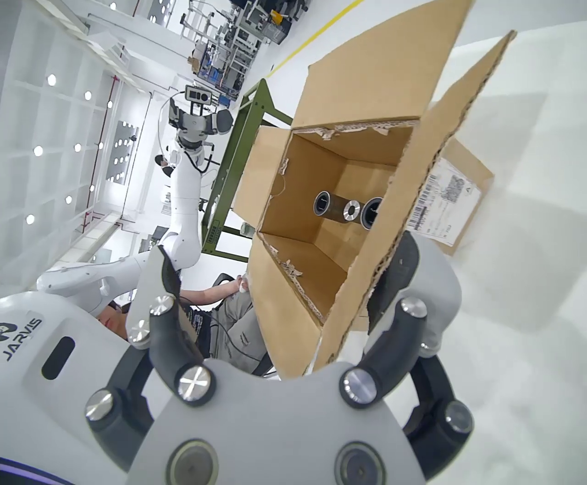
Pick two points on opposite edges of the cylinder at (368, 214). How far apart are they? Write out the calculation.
True size ≈ 4.7 cm
Opposite edges: (364, 227), (374, 197)
Size in pixels = √((374 − 364)² + (227 − 197)²) = 32 px
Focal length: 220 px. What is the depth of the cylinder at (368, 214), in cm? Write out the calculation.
Depth = focal length × true size ÷ size in pixels = 220 × 4.7 ÷ 32 = 32.3 cm
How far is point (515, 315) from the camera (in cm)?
21.0
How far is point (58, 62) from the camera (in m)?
3.81
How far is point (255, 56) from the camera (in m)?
4.86
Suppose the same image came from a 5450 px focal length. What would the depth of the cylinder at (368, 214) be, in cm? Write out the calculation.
Depth = focal length × true size ÷ size in pixels = 5450 × 4.7 ÷ 32 = 800.5 cm
